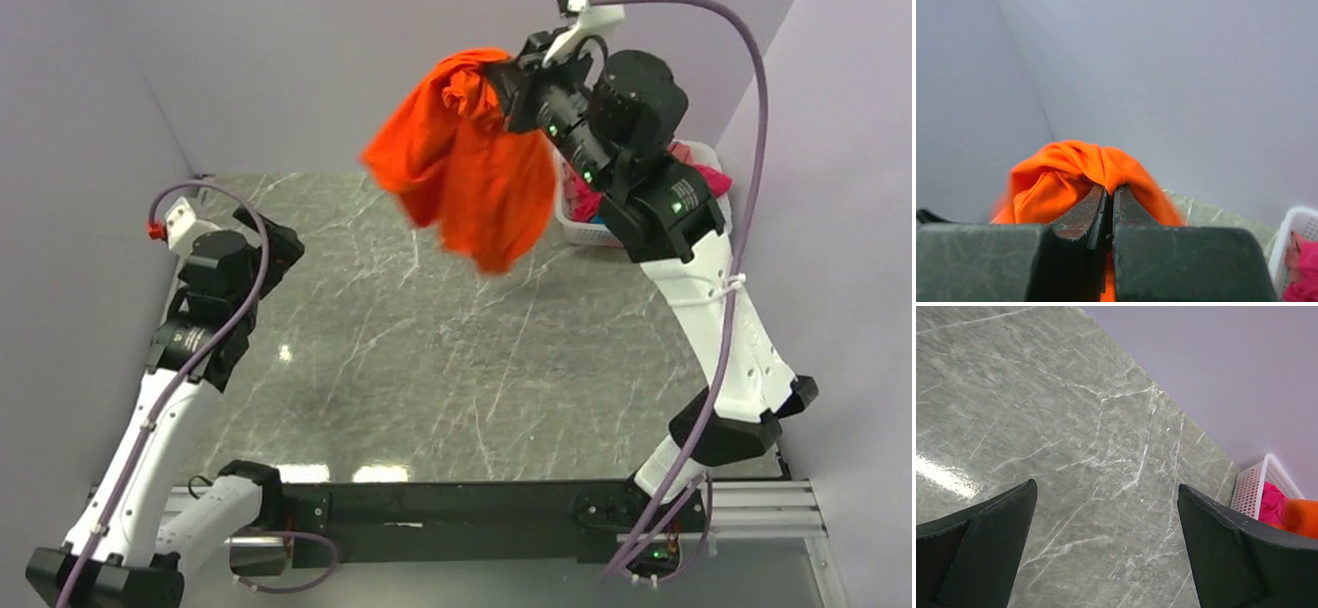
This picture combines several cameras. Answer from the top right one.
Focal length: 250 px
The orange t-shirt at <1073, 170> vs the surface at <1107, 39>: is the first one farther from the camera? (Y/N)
N.
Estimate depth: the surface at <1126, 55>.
56.3 cm.
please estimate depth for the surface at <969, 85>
66.1 cm.
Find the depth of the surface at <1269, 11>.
37.2 cm.
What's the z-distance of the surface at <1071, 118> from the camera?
84.7 cm.
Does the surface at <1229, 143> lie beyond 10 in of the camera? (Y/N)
Y.
